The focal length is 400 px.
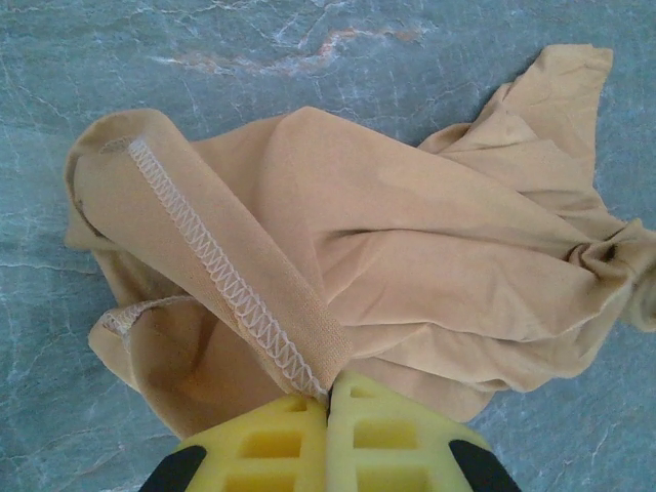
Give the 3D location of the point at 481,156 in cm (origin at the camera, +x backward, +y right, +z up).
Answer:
(-24.4, 9.6, 5.5)

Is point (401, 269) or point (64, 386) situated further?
point (401, 269)

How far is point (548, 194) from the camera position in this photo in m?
0.278

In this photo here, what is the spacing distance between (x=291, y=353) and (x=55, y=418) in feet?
0.465

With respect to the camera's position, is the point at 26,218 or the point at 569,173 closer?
the point at 26,218

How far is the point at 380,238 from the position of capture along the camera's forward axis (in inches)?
8.51

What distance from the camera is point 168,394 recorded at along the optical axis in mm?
151

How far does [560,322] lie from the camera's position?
282 millimetres

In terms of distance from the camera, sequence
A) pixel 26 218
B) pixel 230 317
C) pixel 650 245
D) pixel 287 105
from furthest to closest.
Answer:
pixel 650 245 → pixel 287 105 → pixel 26 218 → pixel 230 317

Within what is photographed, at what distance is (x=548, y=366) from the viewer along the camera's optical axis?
295mm

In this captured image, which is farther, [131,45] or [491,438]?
[491,438]

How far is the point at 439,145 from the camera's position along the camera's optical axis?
0.245m

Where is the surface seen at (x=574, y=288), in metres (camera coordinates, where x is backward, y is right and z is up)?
(-0.292, 0.184, -0.030)

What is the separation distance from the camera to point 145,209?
0.359ft

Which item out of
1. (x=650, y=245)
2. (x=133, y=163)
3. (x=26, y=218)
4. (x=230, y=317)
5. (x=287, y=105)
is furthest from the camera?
(x=650, y=245)

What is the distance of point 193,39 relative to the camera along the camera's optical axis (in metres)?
0.195

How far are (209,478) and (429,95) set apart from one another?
0.885 ft

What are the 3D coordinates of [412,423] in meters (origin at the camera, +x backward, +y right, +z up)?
(-0.067, 0.015, -0.029)

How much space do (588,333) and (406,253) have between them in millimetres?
186

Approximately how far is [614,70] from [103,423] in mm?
510

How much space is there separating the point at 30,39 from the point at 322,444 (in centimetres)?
19.4

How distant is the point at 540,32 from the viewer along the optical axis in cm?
33.5

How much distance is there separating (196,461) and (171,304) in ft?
0.382
